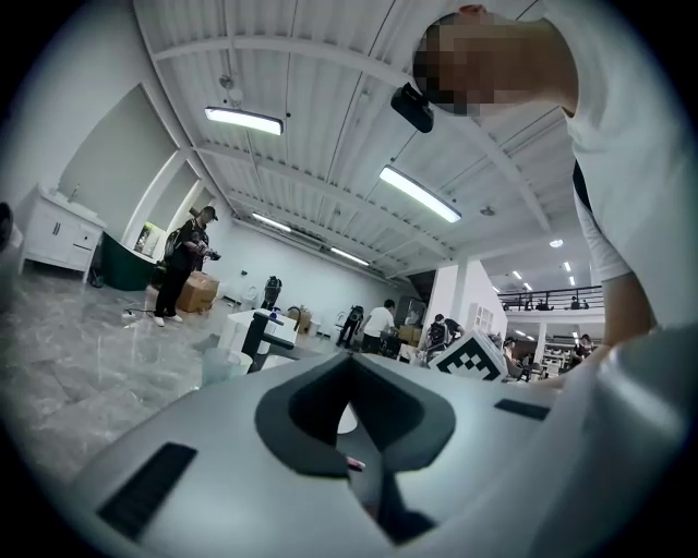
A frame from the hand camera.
* **far object the surface at (302,242) vs the surface at (356,223):** the surface at (302,242)
* **far object the surface at (289,299) vs the surface at (387,183):** the surface at (289,299)
* **far object the surface at (321,262) vs the surface at (466,298):** the surface at (321,262)
